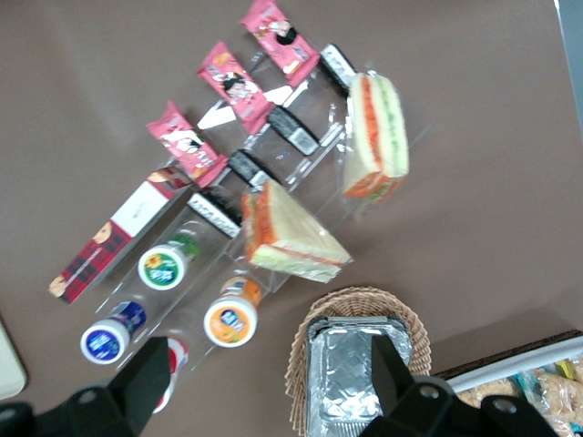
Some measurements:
Say the depth of the sandwich at column 288, row 241. Answer: about 0.338 m
The sandwich at column 288, row 241 length? Answer: about 0.144 m
